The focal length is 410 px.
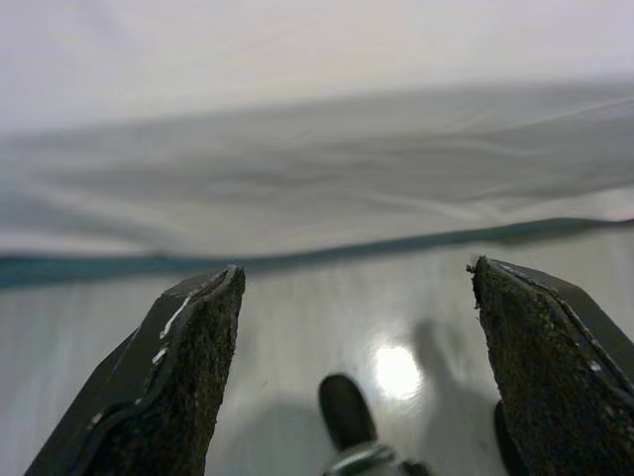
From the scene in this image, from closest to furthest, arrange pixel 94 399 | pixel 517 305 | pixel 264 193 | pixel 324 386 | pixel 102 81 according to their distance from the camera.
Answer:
pixel 94 399 < pixel 517 305 < pixel 102 81 < pixel 264 193 < pixel 324 386

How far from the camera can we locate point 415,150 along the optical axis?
0.303 meters

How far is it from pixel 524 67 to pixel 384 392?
49.2cm

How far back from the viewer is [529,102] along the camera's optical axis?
270mm

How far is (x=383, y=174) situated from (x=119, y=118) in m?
0.193

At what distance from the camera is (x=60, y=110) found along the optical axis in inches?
9.69

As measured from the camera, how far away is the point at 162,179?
11.39 inches

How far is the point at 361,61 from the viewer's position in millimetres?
247

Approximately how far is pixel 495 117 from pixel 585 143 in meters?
0.102

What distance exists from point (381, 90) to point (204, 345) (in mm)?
217

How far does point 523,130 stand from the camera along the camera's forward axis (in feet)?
0.963

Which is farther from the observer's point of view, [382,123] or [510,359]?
[382,123]

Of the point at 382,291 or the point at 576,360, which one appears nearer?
the point at 576,360

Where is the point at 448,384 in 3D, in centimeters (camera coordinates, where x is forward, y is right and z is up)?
(60.9, 19.3, -21.5)

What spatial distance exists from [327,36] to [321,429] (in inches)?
21.04

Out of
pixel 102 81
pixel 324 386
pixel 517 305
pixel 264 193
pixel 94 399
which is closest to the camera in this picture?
pixel 94 399

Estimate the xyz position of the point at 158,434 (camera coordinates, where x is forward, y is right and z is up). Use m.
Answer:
(0.063, -0.025, -0.030)

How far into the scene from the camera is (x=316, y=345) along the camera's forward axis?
63.8cm

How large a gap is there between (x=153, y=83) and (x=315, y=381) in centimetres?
49.8

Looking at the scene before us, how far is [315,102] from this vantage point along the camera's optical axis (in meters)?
0.252

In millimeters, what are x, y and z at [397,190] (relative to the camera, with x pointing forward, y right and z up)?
(357, 68, 44)

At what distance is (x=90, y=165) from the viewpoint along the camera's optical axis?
0.270 metres
